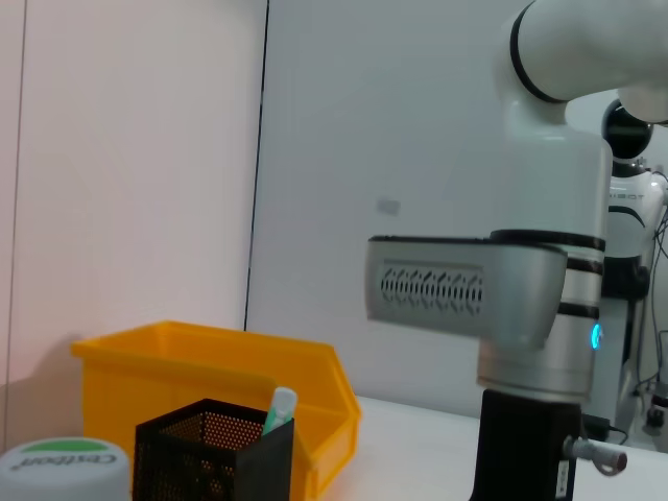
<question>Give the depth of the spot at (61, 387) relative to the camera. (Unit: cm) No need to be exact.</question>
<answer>Roughly 62cm.</answer>
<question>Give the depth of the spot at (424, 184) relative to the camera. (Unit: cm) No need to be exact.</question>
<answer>Roughly 84cm.</answer>
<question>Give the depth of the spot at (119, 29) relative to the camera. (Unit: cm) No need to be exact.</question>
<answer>Roughly 64cm.</answer>
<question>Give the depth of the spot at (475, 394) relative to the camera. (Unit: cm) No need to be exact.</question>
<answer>Roughly 83cm.</answer>
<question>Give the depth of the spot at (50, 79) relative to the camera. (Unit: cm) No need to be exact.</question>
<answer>Roughly 57cm.</answer>
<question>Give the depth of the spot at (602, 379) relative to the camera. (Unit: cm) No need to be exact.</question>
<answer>Roughly 245cm.</answer>
